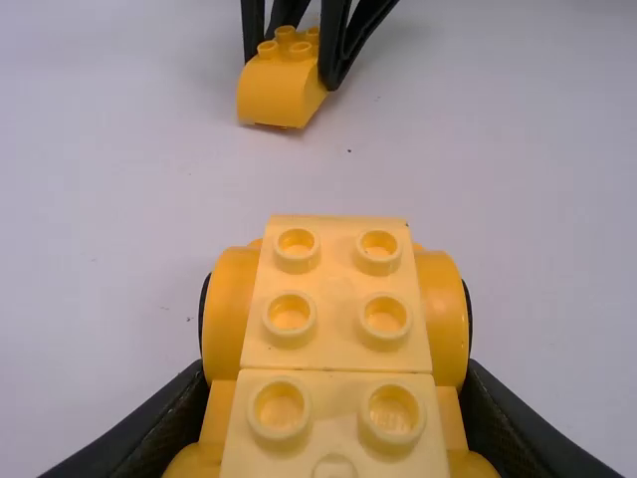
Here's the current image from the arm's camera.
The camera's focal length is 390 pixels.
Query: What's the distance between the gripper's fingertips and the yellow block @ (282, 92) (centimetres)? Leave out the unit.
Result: 12.2
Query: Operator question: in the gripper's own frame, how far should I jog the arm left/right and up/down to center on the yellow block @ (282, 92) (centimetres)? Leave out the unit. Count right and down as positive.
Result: [-1.9, -5.8]
